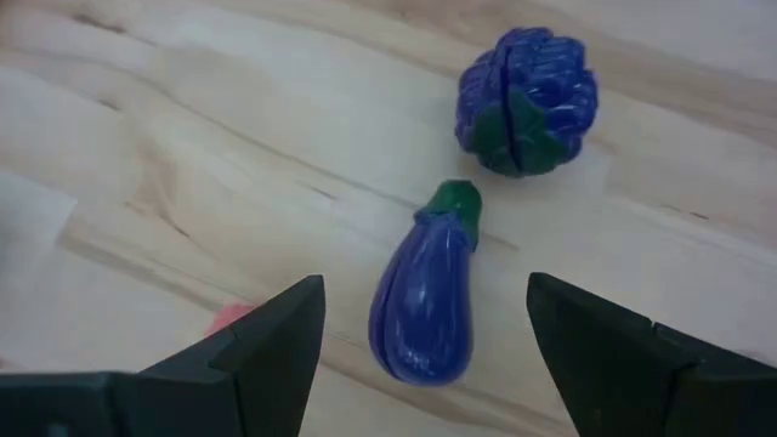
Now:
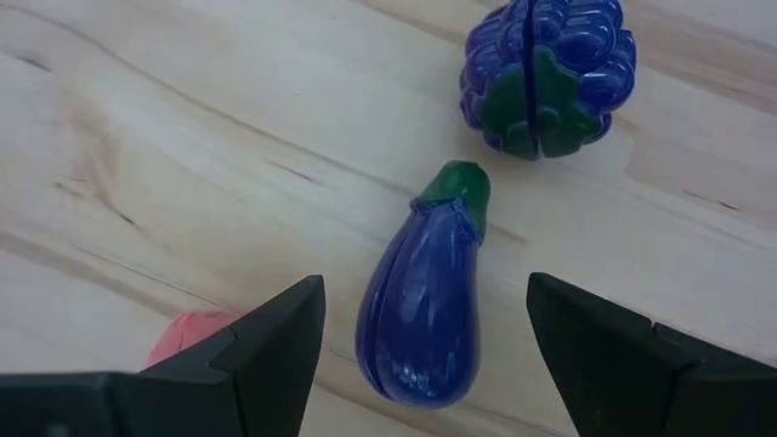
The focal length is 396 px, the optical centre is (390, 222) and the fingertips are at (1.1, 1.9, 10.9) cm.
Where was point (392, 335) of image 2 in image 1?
[397, 326]
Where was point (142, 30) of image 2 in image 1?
[195, 76]
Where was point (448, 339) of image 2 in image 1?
[445, 329]
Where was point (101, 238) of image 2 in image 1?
[161, 248]
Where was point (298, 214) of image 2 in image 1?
[321, 226]
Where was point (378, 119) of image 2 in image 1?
[388, 145]
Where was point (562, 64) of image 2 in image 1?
[533, 101]
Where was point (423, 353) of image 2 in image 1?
[424, 341]
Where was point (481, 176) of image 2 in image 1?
[473, 192]
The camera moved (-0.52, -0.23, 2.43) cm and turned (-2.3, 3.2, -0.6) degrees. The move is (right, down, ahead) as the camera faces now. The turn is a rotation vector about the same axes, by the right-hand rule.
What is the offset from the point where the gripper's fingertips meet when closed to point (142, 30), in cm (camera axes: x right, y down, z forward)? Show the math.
In image 1: (195, 76)
Lens distortion: small
Corrected for the turn = (195, 76) rotated by (2.3, -3.2, 0.6) degrees = (165, 51)
Disparity in x = 165 − 142 = 23 px
Pixels from centre = 165 − 390 = -225 px
Depth = (focal length × move right − pixels from centre × move ahead) ÷ disparity = (396 × (-0.52) − (-225) × 2.43) ÷ 23 = (-205.92 − (-546.75)) ÷ 23 = 340.83 ÷ 23 = 14.8 cm
Right of the camera ≈ -9.4 cm
Down from the camera ≈ -7.3 cm
Offset = (right, down, depth) − fingertips = (-9.4, -7.3, 14.8) − (1.1, 1.9, 10.9) = (-10.5, -9.2, 3.9) cm
Between the fingers? no
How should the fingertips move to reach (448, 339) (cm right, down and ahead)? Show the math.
In image 1: (445, 329)
Lens distortion: small
Corrected for the turn = (445, 329) rotated by (2.3, -3.2, 0.6) degrees = (421, 312)
Disparity in x = 421 − 448 = -27 px
Pixels from centre = 421 − 390 = 31 px
Depth = (focal length × move right − pixels from centre × move ahead) ÷ disparity = (396 × (-0.52) − 31 × 2.43) ÷ (-27) = (-205.92 − 75.33) ÷ (-27) = -281.25 ÷ (-27) = 10.4 cm
Right of the camera = (x − centre x) × depth ÷ focal length = (448 − 390) × 10.4 ÷ 396 = 1.5 cm
Down from the camera = (y − centre y) × depth ÷ focal length = (339 − 222) × 10.4 ÷ 396 = 3.1 cm
Offset = (right, down, depth) − fingertips = (1.5, 3.1, 10.4) − (1.1, 1.9, 10.9) = (0.4, 1.2, -0.5) cm
Between the fingers? yes
